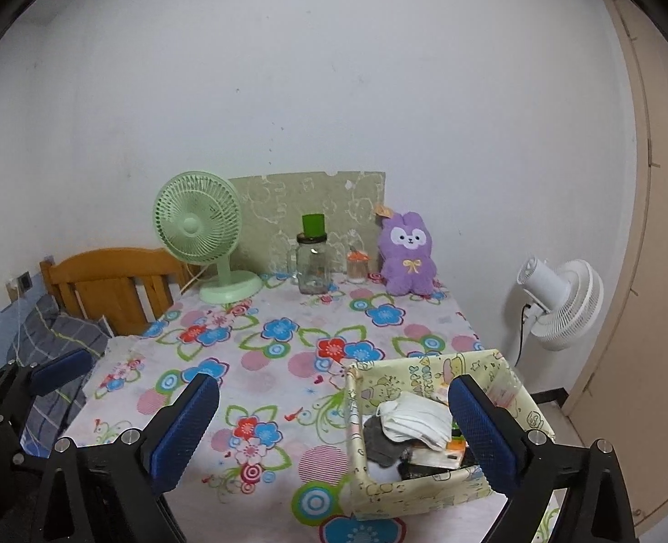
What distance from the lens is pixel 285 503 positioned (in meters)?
0.217

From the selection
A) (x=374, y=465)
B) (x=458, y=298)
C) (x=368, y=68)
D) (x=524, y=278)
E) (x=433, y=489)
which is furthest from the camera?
(x=458, y=298)

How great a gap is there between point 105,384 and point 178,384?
171 millimetres

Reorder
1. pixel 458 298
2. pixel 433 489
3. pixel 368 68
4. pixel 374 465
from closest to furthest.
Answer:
pixel 433 489 < pixel 374 465 < pixel 368 68 < pixel 458 298

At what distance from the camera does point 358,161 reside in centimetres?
68.8

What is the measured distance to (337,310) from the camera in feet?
1.970

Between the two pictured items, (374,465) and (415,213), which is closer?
(374,465)

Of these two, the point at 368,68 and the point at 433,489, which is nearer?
the point at 433,489

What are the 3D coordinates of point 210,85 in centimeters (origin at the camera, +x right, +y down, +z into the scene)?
(-33.9, -52.9, 60.2)

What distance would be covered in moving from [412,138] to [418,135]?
1.9 cm

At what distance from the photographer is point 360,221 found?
74.9cm

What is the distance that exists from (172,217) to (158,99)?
0.457m

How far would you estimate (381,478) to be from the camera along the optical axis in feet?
0.781

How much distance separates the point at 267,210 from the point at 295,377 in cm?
48.8

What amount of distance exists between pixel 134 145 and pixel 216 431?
85.6 cm

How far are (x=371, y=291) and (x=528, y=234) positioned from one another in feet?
1.809

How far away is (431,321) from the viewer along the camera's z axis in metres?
0.547

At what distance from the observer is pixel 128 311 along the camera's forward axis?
2.776 ft

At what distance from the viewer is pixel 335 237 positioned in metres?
0.769

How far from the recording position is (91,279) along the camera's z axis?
0.798 metres

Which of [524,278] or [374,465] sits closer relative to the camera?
[374,465]

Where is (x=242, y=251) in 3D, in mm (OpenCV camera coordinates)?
(-265, -61, 790)

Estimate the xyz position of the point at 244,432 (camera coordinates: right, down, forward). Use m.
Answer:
(-0.117, 0.207, 0.307)
